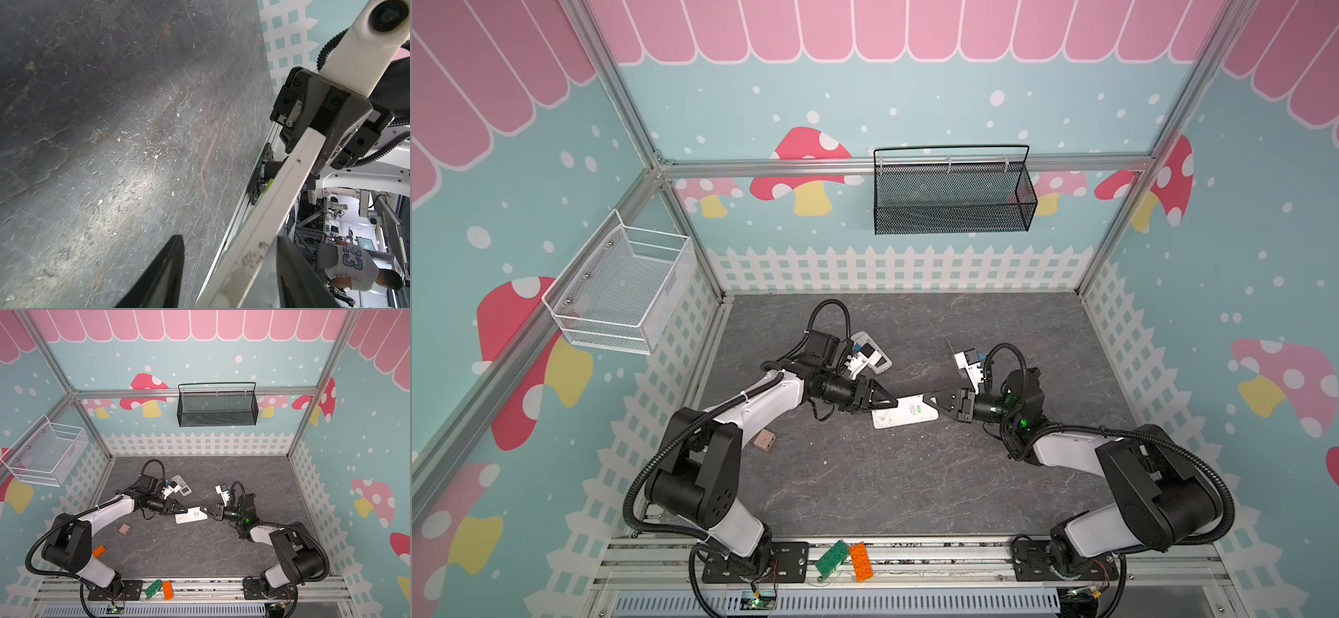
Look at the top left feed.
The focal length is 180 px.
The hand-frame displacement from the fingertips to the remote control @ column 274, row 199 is 2.6 cm to the right, 1.9 cm up and 1.3 cm forward.
